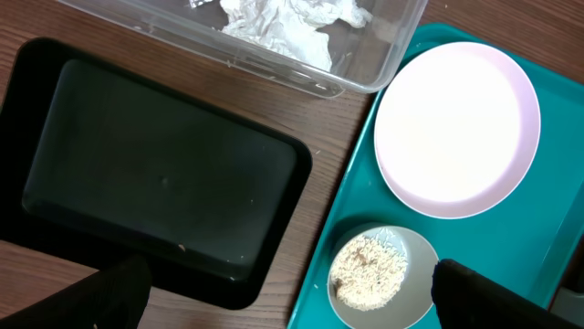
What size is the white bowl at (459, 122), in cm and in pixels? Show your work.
Real size ≈ 18.8 cm
Edges: (457, 43), (457, 217)
Apparent size = 217 - 43 = 174 px
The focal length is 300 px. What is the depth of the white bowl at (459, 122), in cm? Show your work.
Distance = focal length * real size / apparent size = 300 * 18.8 / 174 = 32.4 cm
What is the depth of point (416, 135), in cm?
32.6
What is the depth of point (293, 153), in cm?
31.9
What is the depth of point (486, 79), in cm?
32.2
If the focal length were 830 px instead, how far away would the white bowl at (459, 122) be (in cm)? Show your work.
Distance = focal length * real size / apparent size = 830 * 18.8 / 174 = 89.7 cm
